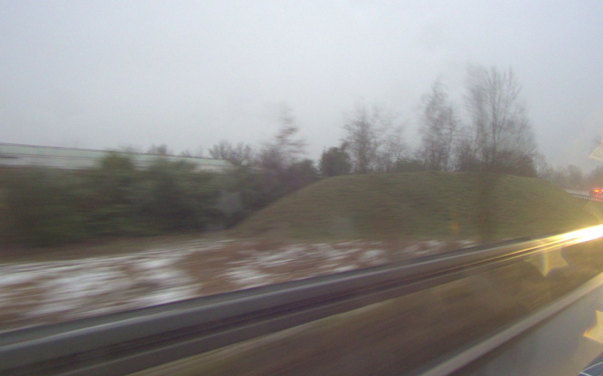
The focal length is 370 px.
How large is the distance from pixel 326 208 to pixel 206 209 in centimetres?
783

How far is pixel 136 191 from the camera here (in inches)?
844

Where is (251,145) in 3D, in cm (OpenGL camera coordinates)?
(-426, 350, -3164)

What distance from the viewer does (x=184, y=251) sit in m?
16.4

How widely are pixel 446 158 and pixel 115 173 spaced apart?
2802 centimetres

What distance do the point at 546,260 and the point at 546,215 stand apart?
701 inches

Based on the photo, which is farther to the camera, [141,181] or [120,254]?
[141,181]

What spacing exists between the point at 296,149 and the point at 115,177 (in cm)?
1441

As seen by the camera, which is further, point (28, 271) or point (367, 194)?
point (367, 194)

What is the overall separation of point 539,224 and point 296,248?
15645mm

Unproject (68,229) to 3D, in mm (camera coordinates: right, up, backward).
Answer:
(-11197, -1906, -17552)

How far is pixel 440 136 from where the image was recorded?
37.3m

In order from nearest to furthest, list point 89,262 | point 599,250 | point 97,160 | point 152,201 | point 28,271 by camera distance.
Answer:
point 599,250 → point 28,271 → point 89,262 → point 152,201 → point 97,160

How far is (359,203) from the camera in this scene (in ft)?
77.0

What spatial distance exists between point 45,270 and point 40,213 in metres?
5.17

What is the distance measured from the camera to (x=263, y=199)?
28563 millimetres

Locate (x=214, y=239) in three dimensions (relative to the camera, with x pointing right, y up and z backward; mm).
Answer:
(-4820, -2728, -20394)

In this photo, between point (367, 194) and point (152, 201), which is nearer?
point (152, 201)

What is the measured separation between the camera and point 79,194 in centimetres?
1840

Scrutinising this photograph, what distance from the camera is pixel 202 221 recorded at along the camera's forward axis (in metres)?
23.4

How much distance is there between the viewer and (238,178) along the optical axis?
2529 cm

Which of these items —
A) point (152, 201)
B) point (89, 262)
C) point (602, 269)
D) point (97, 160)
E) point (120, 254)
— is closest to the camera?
point (602, 269)

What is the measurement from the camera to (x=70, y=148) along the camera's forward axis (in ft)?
163
